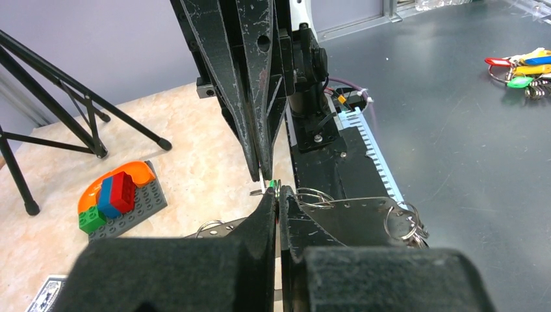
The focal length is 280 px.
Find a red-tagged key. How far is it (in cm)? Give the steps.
Location: (496, 62)
Edge pixels: (486, 62), (510, 62)
Size in the image = 510 - 486 = 24 px
Real size: about 3.9 cm
Depth = focal length * real size / size in the image = 280 * 3.9 / 24 = 45.5 cm
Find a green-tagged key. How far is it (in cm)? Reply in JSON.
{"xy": [519, 82], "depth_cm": 41.4}
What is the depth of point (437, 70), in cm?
50.4
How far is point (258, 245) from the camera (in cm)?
7.4
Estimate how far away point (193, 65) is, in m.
0.742
